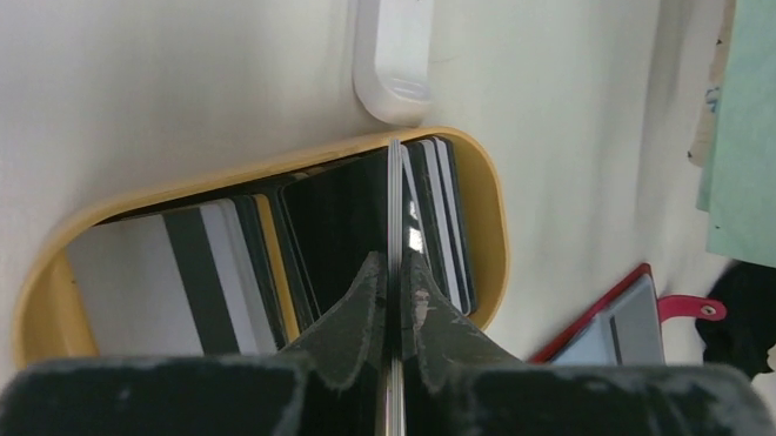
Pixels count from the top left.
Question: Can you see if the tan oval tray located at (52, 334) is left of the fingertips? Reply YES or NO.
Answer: YES.

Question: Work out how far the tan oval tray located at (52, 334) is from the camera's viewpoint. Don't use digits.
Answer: Sixteen centimetres.

